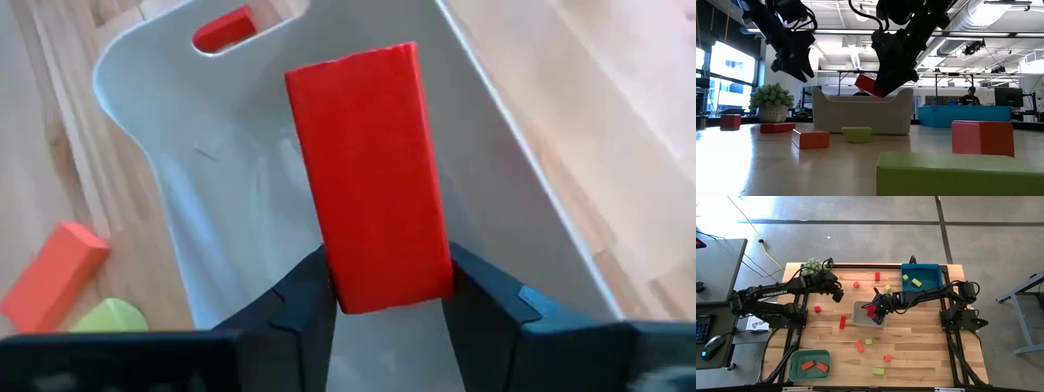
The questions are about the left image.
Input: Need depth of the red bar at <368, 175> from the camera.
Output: 7.9 cm
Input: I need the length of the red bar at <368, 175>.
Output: 5.8 cm
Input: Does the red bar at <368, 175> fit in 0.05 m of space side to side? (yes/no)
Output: Yes
